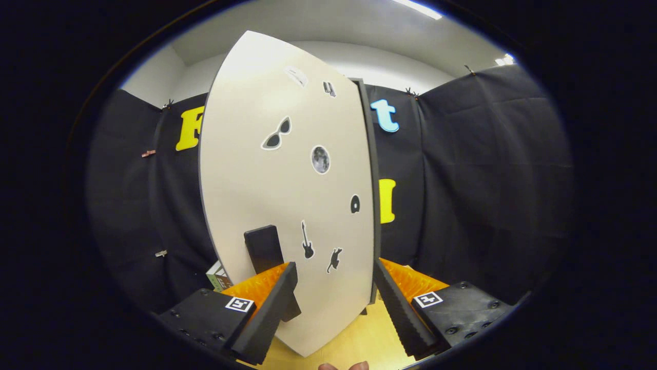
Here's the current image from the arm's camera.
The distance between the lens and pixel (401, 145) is 1.2 m.
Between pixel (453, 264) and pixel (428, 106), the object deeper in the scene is pixel (428, 106).
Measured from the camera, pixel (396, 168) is 1.2 m away.
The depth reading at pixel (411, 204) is 1.3 m.
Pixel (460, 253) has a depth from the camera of 0.9 m.
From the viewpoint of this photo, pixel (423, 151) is 1.2 m away.
